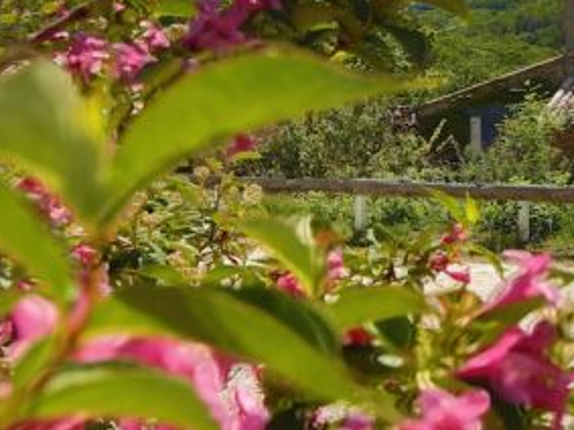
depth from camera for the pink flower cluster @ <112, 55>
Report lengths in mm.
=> 1281 millimetres
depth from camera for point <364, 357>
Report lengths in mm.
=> 1091 millimetres
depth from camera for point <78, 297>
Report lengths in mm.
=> 985 millimetres
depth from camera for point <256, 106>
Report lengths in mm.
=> 966 millimetres
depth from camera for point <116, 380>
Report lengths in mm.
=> 967 millimetres
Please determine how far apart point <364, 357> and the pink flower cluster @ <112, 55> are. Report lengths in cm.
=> 34.6 centimetres
